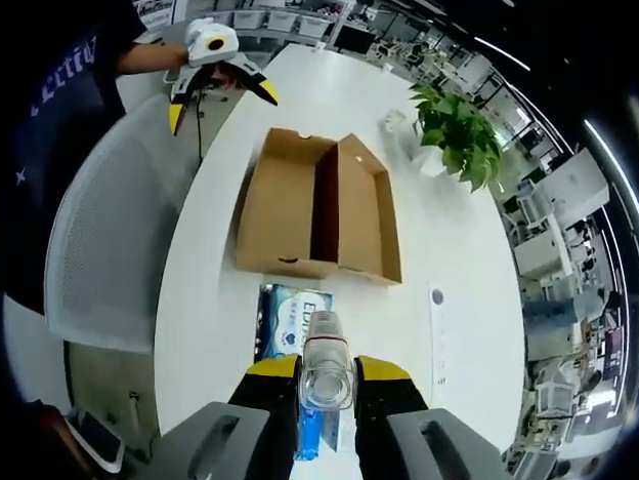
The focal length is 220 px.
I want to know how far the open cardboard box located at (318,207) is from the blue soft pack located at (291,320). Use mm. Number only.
254
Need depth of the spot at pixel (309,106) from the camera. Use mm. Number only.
641
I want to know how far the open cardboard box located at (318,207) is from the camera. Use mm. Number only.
461
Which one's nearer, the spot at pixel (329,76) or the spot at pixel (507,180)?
spot at pixel (329,76)
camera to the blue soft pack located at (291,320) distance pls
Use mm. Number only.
287
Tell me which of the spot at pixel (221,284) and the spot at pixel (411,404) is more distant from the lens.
spot at pixel (221,284)
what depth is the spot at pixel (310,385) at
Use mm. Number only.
85
